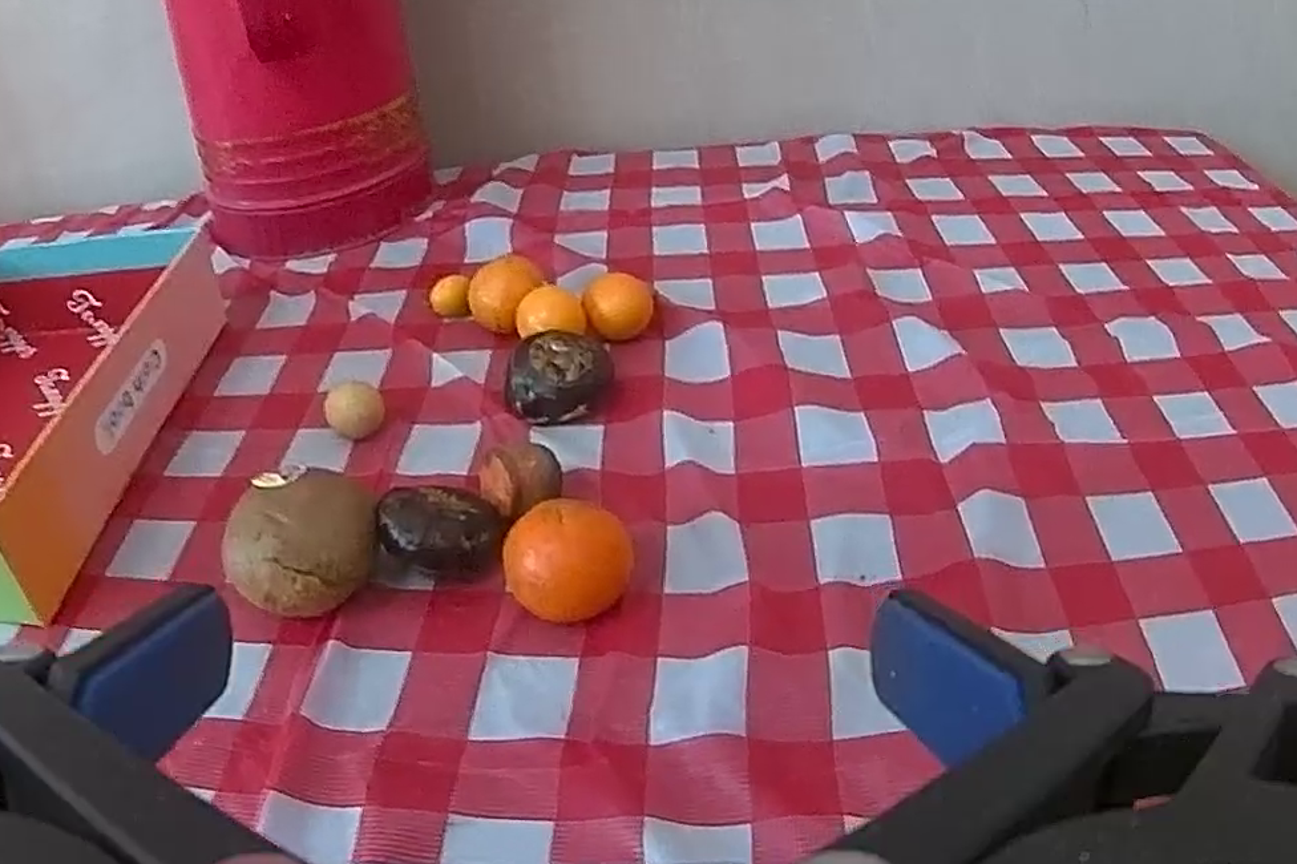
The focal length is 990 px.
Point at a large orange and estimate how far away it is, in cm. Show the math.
Position in the image: (568, 554)
Endpoints: (502, 560), (633, 560)
Size in pixels = 633 - 502 = 131 px
Real size: about 4.1 cm
Distance from the camera = focal length * real size / size in pixels = 990 * 4.1 / 131 = 31.0 cm
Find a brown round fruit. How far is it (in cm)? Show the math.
Position in the image: (302, 525)
Endpoints: (223, 542), (374, 542)
Size in pixels = 374 - 223 = 151 px
Real size: about 5.2 cm
Distance from the camera = focal length * real size / size in pixels = 990 * 5.2 / 151 = 34.1 cm
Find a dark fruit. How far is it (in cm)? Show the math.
Position in the image: (561, 375)
Endpoints: (506, 377), (613, 377)
Size in pixels = 613 - 506 = 107 px
Real size: about 4.4 cm
Distance from the camera = focal length * real size / size in pixels = 990 * 4.4 / 107 = 40.7 cm
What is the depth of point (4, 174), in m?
0.73
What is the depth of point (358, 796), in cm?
26.3
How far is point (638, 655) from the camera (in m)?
0.30
